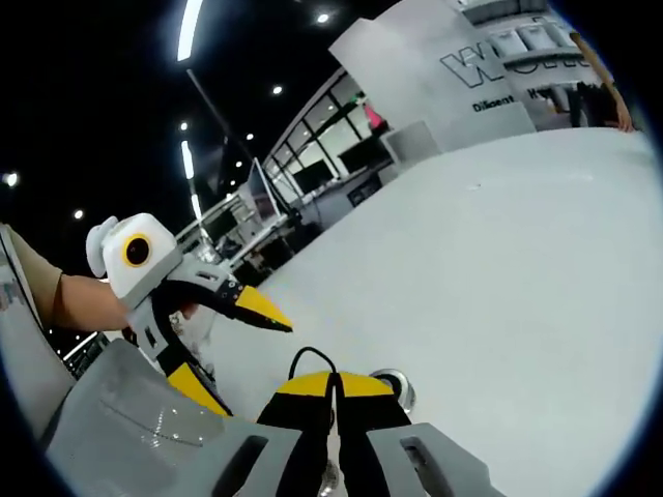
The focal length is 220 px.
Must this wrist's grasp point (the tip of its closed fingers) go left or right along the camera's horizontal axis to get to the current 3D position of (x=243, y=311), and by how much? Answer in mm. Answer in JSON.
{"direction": "left", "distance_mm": 76}

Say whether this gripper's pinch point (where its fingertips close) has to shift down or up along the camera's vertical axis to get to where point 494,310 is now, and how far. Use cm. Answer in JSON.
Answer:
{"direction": "up", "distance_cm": 2.0}

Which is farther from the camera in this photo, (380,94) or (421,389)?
(380,94)

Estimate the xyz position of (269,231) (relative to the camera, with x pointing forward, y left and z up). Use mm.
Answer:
(675, 205, 96)

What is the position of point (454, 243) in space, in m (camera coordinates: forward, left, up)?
(0.261, -0.159, 0.024)

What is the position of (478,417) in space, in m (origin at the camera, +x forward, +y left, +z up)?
(0.089, -0.090, -0.098)

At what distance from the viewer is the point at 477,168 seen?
44.6 cm

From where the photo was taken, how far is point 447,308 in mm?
185

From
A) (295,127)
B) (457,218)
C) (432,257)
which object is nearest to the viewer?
(432,257)

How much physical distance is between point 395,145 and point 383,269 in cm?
143.8

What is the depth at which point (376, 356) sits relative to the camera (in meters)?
0.19

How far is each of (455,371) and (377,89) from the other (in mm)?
2235

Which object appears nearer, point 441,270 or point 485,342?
point 485,342

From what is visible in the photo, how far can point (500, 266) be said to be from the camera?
178mm

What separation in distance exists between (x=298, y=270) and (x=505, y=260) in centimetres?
43.4

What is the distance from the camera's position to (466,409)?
3.88 inches

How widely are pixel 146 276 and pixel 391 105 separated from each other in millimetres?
2134

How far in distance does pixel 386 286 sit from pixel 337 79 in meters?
3.05

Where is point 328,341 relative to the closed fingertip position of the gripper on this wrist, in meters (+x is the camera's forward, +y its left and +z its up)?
(0.117, 0.010, -0.031)

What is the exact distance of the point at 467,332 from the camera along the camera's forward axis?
14.9cm

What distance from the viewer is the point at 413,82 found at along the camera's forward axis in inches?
50.03

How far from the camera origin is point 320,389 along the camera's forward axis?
3.22 inches

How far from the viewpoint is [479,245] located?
22.5 cm

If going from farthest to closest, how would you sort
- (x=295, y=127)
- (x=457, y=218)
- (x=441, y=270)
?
(x=295, y=127), (x=457, y=218), (x=441, y=270)

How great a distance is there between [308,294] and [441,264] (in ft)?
0.75

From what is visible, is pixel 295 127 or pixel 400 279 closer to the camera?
pixel 400 279

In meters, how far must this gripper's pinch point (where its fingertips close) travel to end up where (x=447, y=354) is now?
0.09
